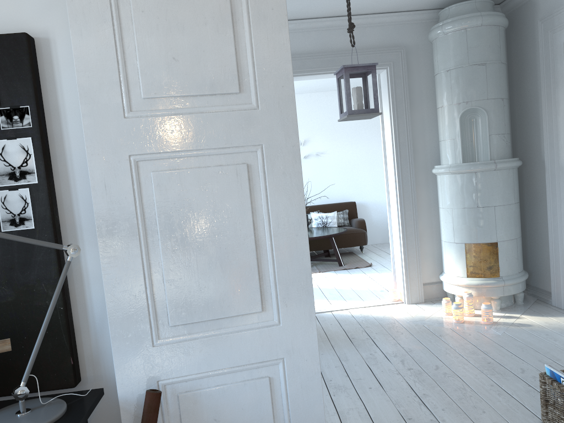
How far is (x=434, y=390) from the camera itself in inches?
117

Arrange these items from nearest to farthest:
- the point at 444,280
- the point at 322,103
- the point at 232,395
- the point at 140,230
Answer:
the point at 140,230, the point at 232,395, the point at 444,280, the point at 322,103

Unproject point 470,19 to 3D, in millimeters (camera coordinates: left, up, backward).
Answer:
(-1605, 1709, -4154)

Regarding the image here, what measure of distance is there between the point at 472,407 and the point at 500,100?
274 cm

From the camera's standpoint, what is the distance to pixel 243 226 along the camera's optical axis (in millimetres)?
1590

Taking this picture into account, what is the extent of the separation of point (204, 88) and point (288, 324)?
82 centimetres

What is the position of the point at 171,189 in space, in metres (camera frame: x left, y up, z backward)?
(0.35, 0.10, -1.53)

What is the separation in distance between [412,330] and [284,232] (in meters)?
2.84

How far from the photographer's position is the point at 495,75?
4237 millimetres

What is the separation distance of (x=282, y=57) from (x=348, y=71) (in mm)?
1546

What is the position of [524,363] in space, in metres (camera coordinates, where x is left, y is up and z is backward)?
(-1.60, -0.95, -3.23)

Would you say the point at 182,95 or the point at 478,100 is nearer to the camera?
the point at 182,95

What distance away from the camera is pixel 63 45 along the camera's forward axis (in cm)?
160

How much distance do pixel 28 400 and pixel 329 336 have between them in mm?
2920

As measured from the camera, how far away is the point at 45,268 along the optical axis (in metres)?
1.60

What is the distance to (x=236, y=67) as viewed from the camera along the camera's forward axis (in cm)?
155

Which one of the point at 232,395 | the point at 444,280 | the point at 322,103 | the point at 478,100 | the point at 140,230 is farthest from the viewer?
the point at 322,103

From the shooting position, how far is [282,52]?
62.4 inches

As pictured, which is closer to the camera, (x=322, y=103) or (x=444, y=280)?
(x=444, y=280)

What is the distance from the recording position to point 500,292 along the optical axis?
4.31 metres

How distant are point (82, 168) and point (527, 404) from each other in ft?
8.45

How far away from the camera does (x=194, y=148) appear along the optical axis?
1.54m

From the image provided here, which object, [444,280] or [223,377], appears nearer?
[223,377]
